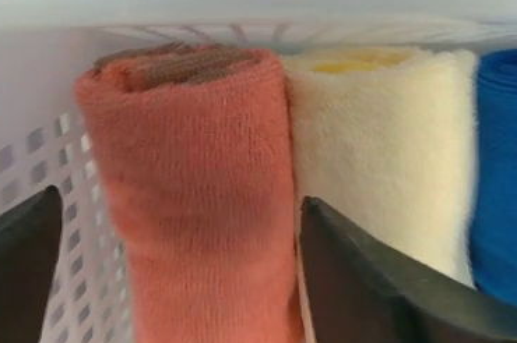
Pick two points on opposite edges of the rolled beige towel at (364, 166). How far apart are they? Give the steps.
Actual span ~ 5.4 cm
Edge pixels: (295, 166), (474, 166)
Span in the image = 474 - 295 = 179 px
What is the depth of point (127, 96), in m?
0.14
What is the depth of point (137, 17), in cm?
10.5
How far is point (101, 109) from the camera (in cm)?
14.7
